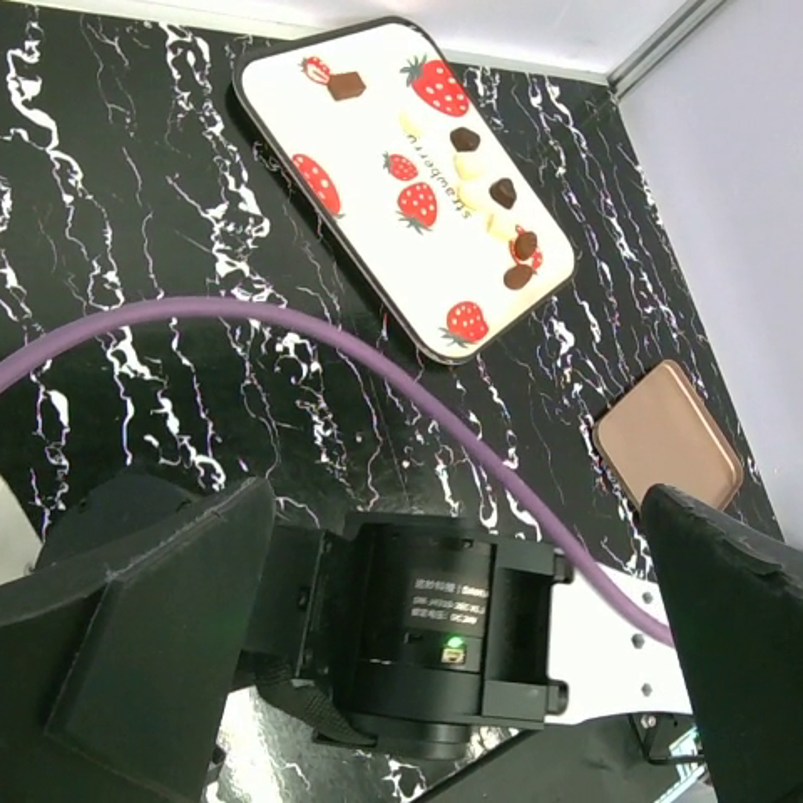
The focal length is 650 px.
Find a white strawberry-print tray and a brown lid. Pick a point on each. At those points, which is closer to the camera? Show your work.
White strawberry-print tray: pixel (387, 143), depth ≈ 67.9 cm
Brown lid: pixel (658, 435), depth ≈ 77.5 cm
Comparison: 67.9 < 77.5
Closer to the camera: white strawberry-print tray
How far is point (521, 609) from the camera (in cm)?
23.8
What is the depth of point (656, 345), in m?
0.826
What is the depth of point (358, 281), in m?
0.618
